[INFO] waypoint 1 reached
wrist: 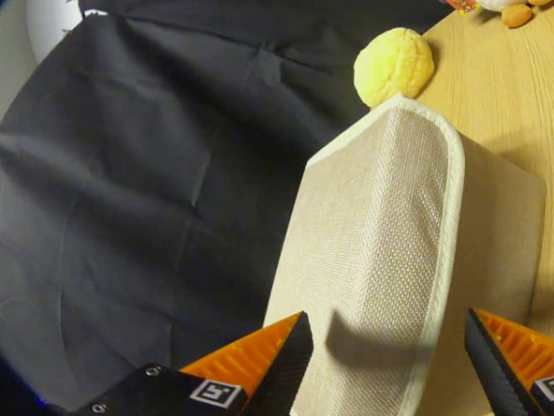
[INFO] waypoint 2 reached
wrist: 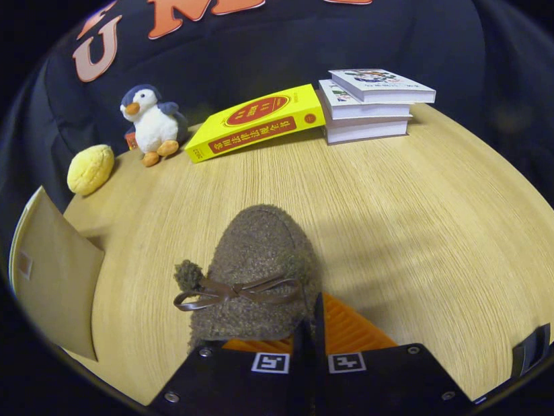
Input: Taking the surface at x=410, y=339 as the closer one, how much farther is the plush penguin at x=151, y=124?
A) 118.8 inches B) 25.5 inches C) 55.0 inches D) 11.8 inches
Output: D
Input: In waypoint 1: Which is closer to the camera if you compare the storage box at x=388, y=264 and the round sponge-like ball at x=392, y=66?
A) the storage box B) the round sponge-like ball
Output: A
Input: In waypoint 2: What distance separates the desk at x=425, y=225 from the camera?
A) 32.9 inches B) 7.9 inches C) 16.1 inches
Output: B
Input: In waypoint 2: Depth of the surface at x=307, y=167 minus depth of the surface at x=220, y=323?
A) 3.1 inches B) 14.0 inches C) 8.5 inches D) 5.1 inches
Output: C
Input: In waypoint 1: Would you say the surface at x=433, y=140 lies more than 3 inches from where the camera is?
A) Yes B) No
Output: A
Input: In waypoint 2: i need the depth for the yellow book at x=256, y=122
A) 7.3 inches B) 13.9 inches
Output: B
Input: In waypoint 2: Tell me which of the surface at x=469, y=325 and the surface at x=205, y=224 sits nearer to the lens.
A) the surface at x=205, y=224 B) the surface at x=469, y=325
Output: B
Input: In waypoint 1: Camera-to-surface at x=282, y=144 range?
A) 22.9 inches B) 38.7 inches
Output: B
